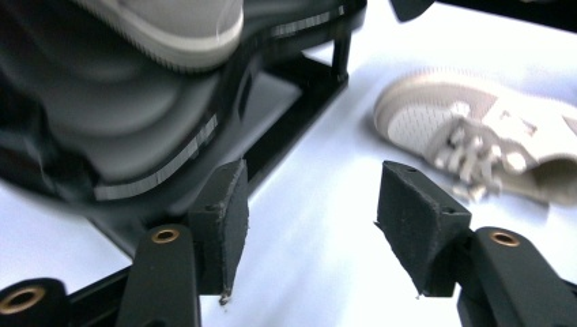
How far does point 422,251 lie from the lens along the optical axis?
77mm

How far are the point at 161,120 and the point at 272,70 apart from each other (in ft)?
0.669

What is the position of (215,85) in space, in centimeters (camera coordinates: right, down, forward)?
(-3.9, -4.3, 16.2)

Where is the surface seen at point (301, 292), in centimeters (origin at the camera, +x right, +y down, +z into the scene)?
(1.0, 8.8, 20.1)

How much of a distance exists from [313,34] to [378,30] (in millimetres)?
237

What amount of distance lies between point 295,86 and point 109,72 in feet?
0.676

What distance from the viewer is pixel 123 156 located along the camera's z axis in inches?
5.60

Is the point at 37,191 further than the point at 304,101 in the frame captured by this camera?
No

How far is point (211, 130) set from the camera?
0.146 m

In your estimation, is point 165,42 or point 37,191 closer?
point 37,191

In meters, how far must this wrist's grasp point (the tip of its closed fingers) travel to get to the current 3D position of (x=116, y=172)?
0.091

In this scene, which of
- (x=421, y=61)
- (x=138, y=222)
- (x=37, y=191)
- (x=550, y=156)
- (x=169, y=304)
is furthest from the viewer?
(x=421, y=61)

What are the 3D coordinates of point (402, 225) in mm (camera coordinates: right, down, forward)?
(35, 19, 88)

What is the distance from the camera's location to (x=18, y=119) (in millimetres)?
131

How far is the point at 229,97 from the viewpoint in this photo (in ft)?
0.516

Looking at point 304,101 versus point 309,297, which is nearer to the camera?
point 309,297

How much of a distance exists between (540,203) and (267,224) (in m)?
0.221

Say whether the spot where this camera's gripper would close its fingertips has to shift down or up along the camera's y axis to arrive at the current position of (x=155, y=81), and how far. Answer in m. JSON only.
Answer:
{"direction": "up", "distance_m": 0.051}

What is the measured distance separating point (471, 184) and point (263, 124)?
189mm

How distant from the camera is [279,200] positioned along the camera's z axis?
24.3 centimetres

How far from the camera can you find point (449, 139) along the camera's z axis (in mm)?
221

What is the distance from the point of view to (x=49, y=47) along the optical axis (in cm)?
14.3

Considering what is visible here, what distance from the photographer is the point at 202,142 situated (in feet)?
0.467

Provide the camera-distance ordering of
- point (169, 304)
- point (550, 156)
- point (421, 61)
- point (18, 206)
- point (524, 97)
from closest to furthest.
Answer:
point (169, 304), point (550, 156), point (524, 97), point (18, 206), point (421, 61)

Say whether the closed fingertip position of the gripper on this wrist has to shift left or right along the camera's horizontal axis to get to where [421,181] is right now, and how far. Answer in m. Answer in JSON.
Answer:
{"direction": "right", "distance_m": 0.028}

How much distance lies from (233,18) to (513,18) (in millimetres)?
454

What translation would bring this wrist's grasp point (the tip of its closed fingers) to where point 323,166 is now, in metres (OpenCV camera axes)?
(0.021, -0.003, 0.150)
